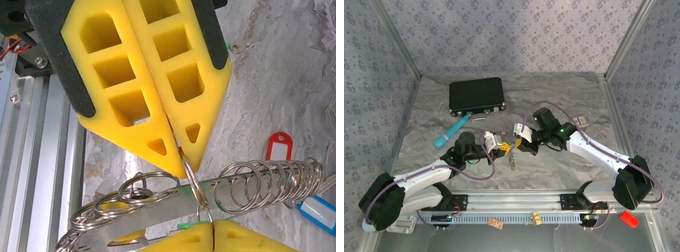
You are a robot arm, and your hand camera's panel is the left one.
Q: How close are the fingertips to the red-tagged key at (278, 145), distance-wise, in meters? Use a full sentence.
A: Measured from the fingertips, the red-tagged key at (278, 145) is 0.188 m away.
